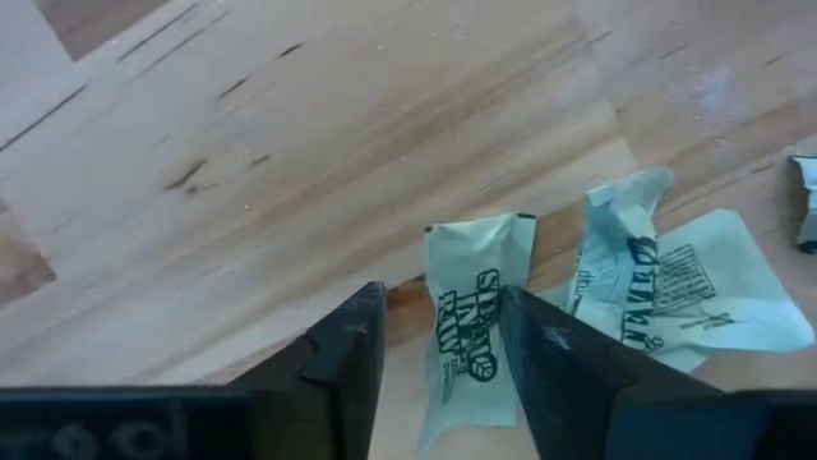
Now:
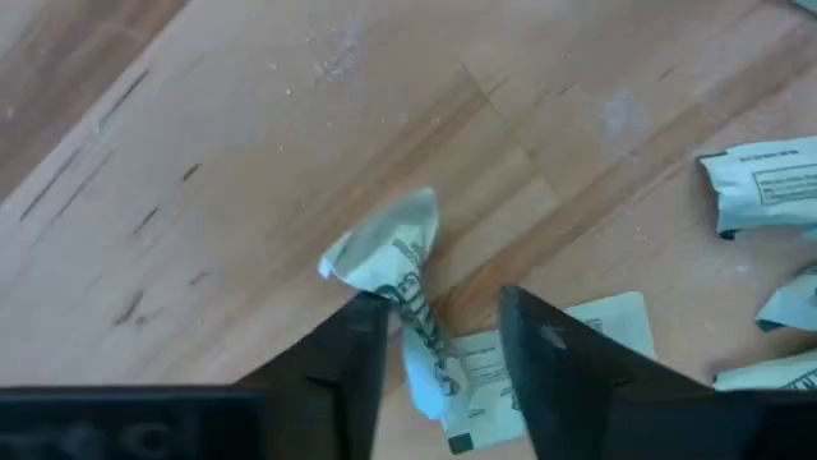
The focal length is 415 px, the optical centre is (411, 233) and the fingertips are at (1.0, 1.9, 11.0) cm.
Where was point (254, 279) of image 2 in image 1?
[316, 172]
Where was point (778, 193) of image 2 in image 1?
out of view
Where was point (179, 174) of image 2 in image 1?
[278, 50]
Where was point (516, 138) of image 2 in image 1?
[608, 92]
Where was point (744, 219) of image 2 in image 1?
out of view
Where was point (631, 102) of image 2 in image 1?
[731, 82]
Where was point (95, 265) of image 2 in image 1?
[169, 122]
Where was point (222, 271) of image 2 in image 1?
[287, 156]
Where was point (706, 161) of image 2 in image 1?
[801, 160]
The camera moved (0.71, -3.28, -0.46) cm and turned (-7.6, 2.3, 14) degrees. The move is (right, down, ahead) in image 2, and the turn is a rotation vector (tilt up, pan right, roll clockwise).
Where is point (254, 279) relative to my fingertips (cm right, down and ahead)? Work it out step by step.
In image 1: (316, 172)
Lens distortion: small
Corrected for the turn = (316, 172) rotated by (7.6, -2.3, -14) degrees = (277, 142)
Disparity in y = 142 − 279 = -137 px
Pixels from centre = 142 − 233 = -91 px
Depth = (focal length × move down − pixels from centre × move ahead) / disparity = (415 × (-3.28) − (-91) × (-0.46)) / (-137) = (-1361.2 − 41.86) / (-137) = -1403.06 / (-137) = 10.2 cm
Right of the camera = (x − centre x) × depth / focal length = (254 − 411) × 10.2 / 415 = -3.9 cm
Down from the camera = (y − centre y) × depth / focal length = (279 − 233) × 10.2 / 415 = 1.1 cm
From the fingertips = (right, down, depth) − fingertips = (-3.9, 1.1, 10.2) − (1.0, 1.9, 11.0) = (-4.9, -0.8, -0.8) cm
Would closing now pinch that exact spot? maybe
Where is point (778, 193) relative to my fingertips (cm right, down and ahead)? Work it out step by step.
In image 1: out of view, so can't triangulate
Depth by eye ≈ 9.7 cm
Right of the camera = (x − centre x) × depth / focal length = (778 − 411) × 9.7 / 415 = 8.6 cm
Down from the camera = (y − centre y) × depth / focal length = (193 − 233) × 9.7 / 415 = -0.9 cm
From the fingertips = (right, down, depth) − fingertips = (8.6, -0.9, 9.7) − (1.0, 1.9, 11.0) = (7.6, -2.8, -1.3) cm
Would closing now pinch that exact spot? no
